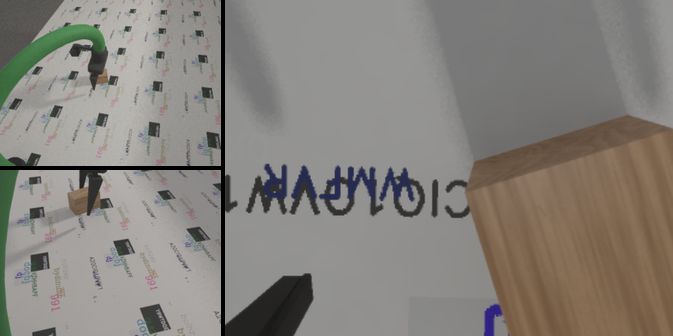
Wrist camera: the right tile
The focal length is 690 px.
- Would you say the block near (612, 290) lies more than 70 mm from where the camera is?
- Yes
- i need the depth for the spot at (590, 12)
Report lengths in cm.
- The depth is 18.3 cm.
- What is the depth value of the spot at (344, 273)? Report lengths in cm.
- Depth: 19.7 cm.
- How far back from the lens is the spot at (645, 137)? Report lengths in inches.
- Depth: 5.3 in.
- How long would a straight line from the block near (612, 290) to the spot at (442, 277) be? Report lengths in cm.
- My estimate is 6.6 cm.
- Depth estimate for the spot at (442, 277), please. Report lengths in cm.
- Somewhere near 19.5 cm.
